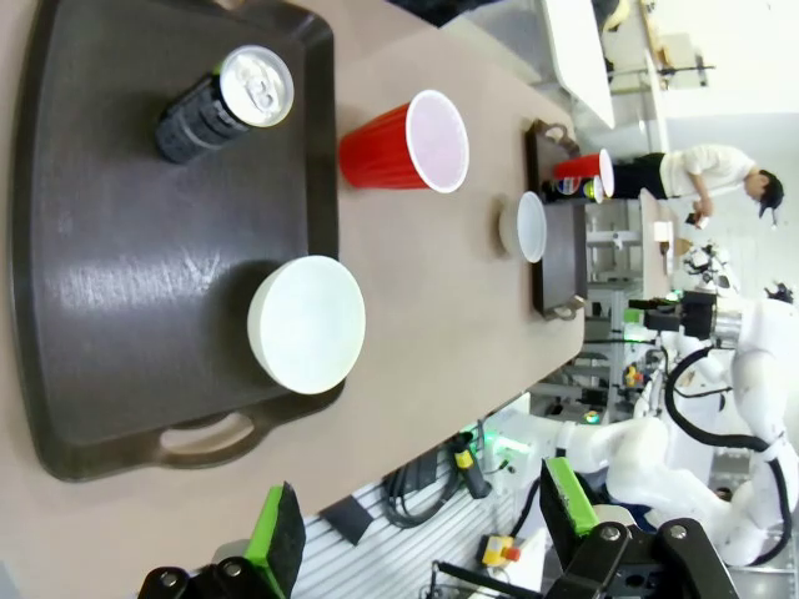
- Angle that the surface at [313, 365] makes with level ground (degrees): 20
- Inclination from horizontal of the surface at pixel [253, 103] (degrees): 5
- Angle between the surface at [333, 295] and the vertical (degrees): 71
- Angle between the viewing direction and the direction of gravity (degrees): 50
